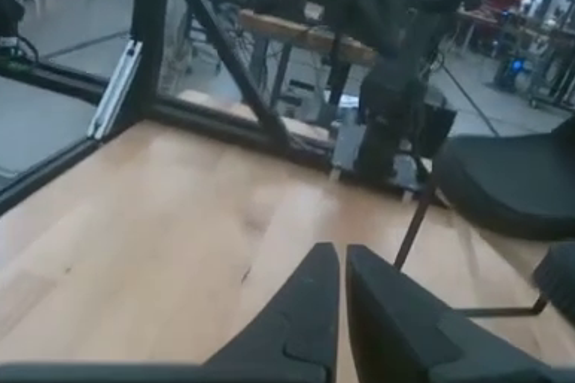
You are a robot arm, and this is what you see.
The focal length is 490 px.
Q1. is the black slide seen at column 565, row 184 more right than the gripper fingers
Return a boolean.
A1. true

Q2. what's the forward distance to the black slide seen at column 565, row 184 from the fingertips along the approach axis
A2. Estimated 21.9cm.

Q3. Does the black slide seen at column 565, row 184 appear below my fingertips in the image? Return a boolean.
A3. False.

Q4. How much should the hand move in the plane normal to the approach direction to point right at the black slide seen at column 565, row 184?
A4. It's 18.0cm right and 5.2cm down.

